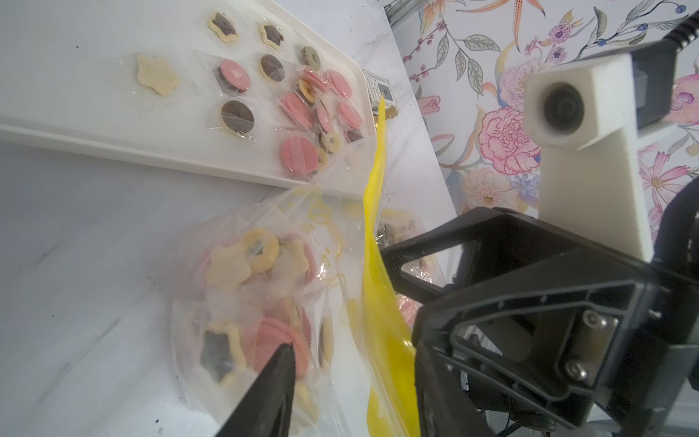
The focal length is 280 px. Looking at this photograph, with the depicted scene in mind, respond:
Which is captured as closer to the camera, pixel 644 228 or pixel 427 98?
pixel 644 228

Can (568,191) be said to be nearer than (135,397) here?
Yes

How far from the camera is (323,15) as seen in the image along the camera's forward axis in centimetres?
45.0

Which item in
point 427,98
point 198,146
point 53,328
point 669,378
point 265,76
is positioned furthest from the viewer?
point 427,98

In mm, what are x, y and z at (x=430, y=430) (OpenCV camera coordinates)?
(23, 57, 83)

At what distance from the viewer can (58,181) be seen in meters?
0.172

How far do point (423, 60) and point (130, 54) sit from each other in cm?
69.6

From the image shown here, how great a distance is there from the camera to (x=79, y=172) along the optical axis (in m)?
0.180

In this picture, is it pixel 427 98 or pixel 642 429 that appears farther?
pixel 427 98

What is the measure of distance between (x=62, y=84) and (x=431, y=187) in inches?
21.84

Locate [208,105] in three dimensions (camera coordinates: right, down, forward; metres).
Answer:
(-0.128, -0.097, 0.250)

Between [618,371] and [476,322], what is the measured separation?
2.35 inches

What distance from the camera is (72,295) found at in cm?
16.6

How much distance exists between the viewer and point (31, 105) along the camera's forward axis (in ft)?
0.548

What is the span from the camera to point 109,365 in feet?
0.561

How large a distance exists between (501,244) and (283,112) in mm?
260

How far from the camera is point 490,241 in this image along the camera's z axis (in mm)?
151

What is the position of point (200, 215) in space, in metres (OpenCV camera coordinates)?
(-0.121, -0.003, 0.228)

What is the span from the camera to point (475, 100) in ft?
2.186

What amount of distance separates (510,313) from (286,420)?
82 millimetres

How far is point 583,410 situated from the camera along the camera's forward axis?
0.341ft

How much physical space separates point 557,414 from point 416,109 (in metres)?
0.636

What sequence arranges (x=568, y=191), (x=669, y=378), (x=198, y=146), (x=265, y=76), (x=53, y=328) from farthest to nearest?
(x=265, y=76)
(x=198, y=146)
(x=53, y=328)
(x=568, y=191)
(x=669, y=378)
